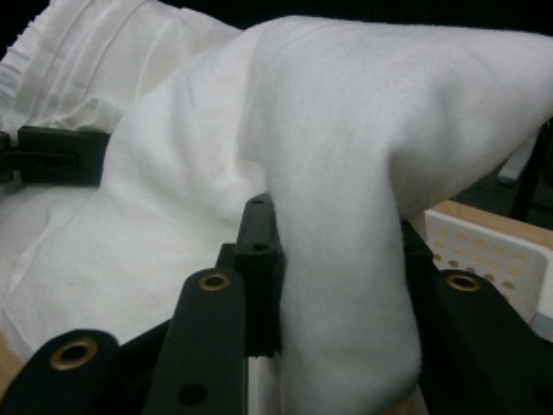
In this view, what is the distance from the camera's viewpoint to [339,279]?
69mm

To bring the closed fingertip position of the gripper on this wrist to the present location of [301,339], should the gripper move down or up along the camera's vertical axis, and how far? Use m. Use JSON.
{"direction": "down", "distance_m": 0.018}

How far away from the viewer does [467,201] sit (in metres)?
1.34

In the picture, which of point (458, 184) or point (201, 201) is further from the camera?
point (201, 201)

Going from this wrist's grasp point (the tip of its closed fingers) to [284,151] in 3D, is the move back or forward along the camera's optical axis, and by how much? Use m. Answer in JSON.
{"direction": "back", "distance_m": 0.029}

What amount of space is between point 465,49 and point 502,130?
0.058 feet

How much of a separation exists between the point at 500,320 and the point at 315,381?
0.115ft

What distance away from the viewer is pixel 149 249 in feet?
0.46

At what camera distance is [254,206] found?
0.10m

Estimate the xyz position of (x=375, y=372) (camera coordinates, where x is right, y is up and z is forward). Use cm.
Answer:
(1.8, -3.0, 6.9)

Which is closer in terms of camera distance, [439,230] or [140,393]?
[140,393]

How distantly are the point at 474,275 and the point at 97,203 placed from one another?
0.14 metres

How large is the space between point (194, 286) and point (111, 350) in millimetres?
18

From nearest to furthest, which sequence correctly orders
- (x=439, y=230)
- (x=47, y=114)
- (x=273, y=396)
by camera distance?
(x=273, y=396) → (x=47, y=114) → (x=439, y=230)

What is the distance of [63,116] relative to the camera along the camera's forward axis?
0.16 m

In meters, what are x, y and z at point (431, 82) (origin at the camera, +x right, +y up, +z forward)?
(0.029, 0.023, 0.069)

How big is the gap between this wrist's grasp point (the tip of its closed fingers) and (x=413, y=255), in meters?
0.04

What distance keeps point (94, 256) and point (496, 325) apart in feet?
0.44

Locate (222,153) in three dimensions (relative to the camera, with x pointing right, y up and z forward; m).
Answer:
(-0.019, 0.019, 0.133)

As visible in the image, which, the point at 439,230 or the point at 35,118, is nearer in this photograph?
the point at 35,118

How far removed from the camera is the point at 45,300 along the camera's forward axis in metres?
0.14

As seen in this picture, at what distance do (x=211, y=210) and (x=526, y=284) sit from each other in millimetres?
282

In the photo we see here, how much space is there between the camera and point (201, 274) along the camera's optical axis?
0.248 ft

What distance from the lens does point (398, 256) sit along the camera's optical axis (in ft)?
0.22

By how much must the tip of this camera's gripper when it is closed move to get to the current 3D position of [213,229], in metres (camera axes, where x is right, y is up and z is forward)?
(-0.032, 0.001, 0.023)

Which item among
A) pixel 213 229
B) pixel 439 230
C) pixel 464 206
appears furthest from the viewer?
pixel 464 206

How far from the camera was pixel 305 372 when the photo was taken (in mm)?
74
